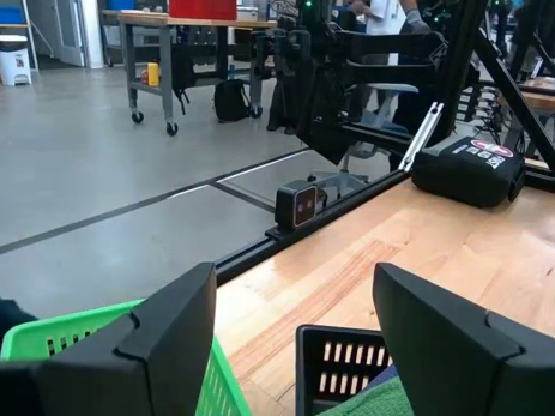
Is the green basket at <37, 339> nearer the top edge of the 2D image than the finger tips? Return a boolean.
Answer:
false
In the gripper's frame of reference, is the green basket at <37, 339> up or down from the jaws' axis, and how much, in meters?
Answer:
down: 0.10 meters
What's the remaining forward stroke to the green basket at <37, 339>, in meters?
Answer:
approx. 0.10 meters
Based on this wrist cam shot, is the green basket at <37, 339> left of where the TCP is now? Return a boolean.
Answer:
true
